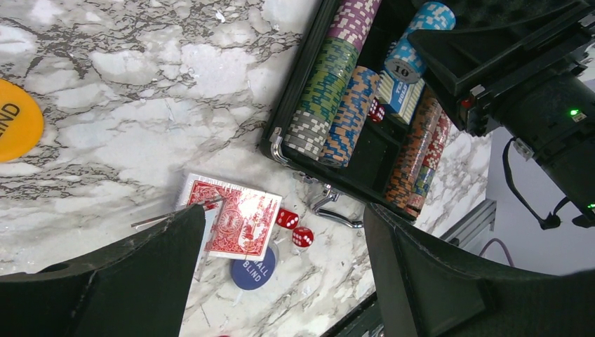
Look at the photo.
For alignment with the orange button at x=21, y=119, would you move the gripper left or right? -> left
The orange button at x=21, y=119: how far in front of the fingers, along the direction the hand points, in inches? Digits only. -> 2.2
